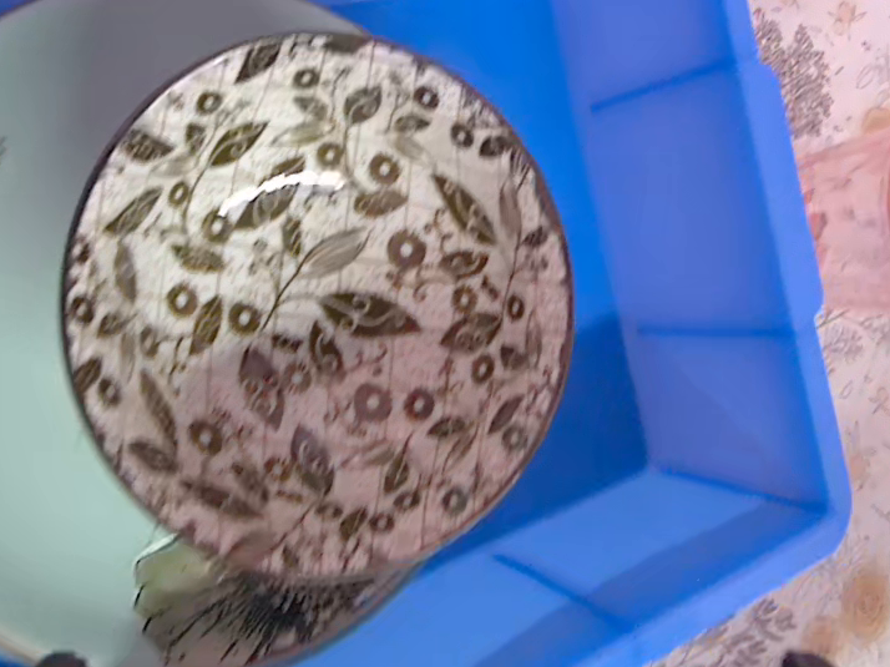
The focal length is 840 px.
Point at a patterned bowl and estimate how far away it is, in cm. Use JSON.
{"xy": [318, 264], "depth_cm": 24.0}
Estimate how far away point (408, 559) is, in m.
0.188
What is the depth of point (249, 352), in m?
0.231
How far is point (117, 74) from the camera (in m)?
0.258
